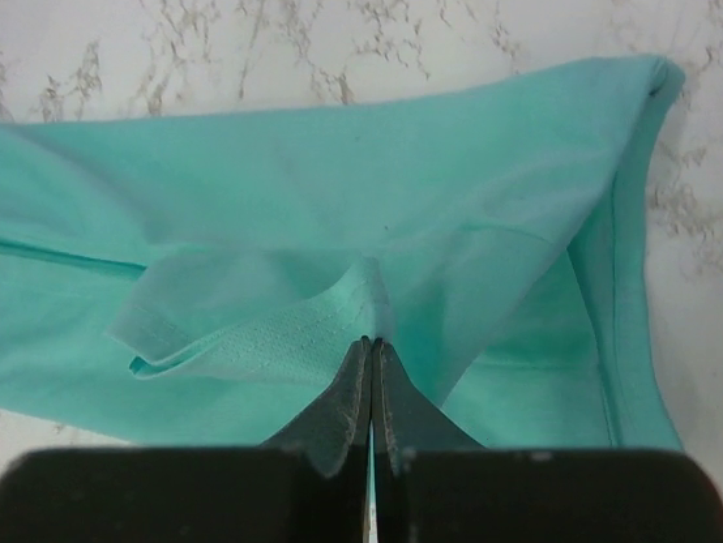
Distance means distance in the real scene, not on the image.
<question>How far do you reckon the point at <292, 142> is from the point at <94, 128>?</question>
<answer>About 16.5 cm.</answer>
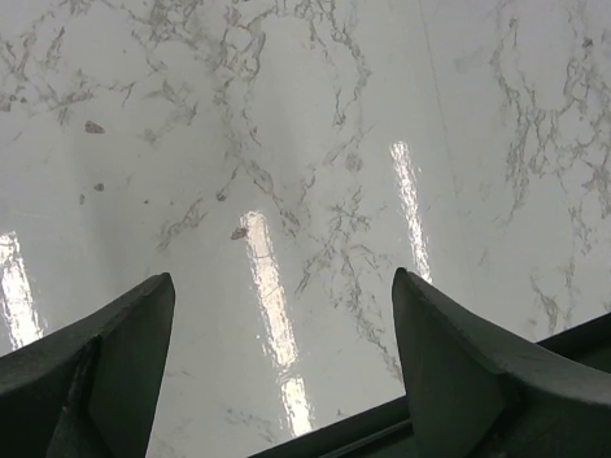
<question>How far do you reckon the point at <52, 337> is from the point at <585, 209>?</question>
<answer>About 44.0 cm.</answer>
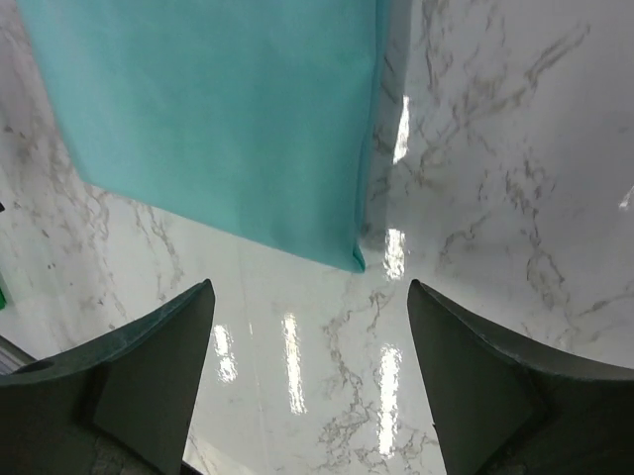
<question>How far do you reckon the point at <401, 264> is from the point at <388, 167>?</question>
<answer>About 4.2 cm.</answer>
